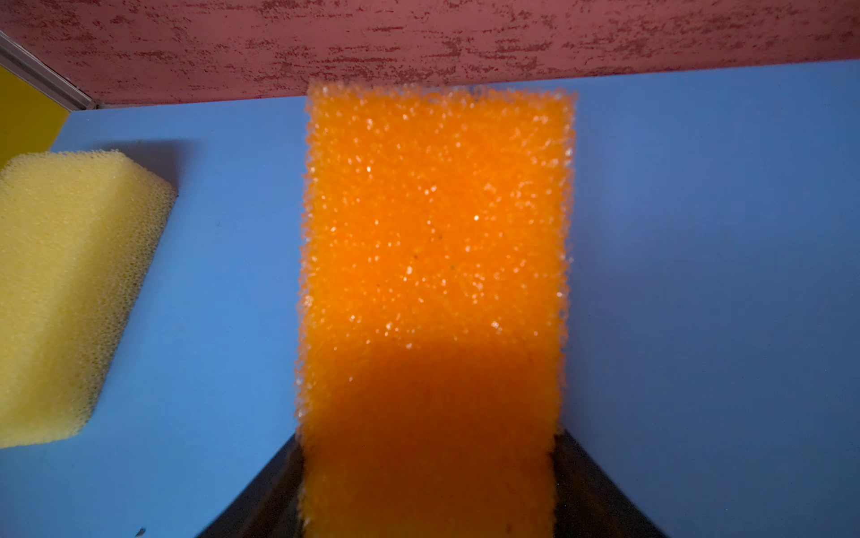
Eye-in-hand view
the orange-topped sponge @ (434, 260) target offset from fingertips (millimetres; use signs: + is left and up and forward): -2, 57, 1
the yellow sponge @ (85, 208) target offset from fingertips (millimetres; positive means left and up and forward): 145, 50, 60
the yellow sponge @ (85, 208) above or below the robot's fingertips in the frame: above
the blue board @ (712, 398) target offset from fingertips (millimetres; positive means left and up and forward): -88, 12, 4
